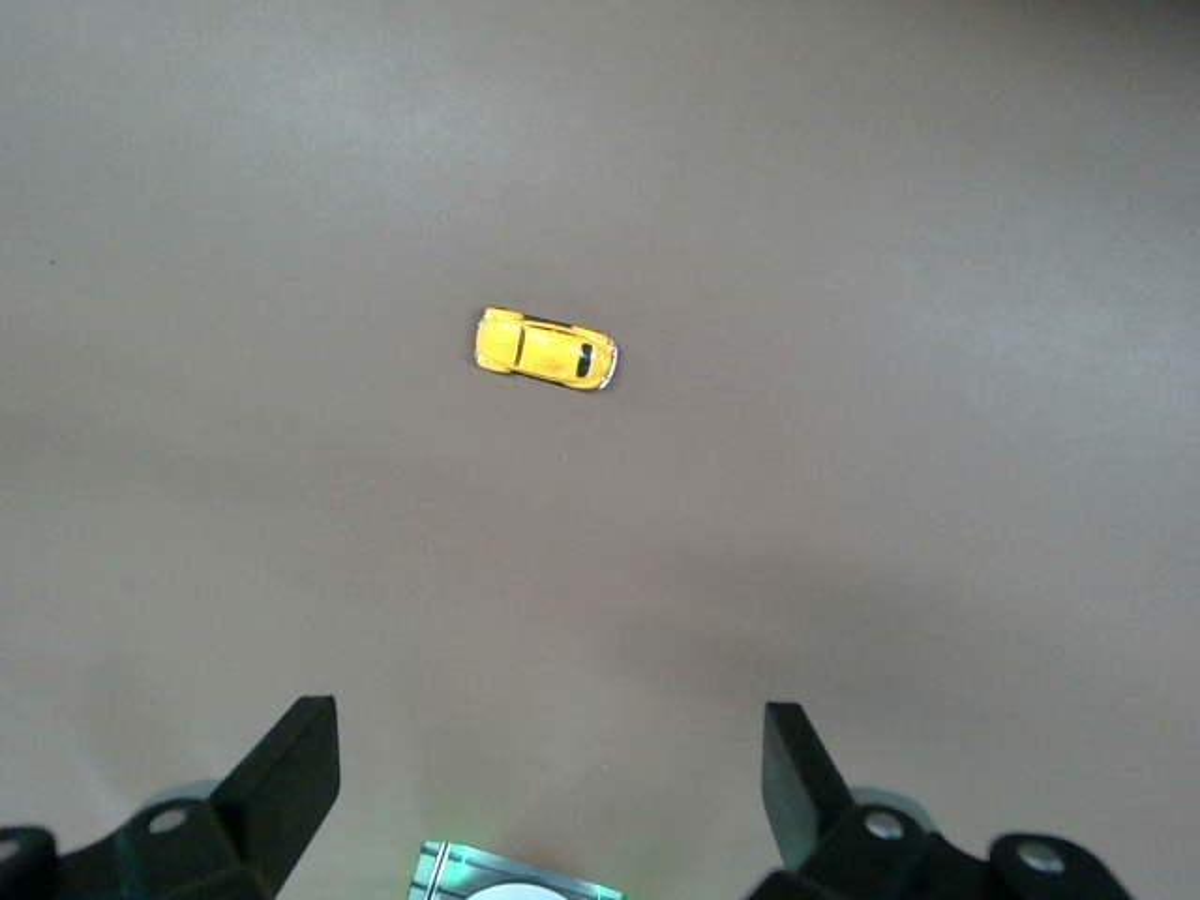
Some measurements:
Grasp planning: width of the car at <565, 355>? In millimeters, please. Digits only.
46
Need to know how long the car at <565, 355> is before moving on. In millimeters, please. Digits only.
109
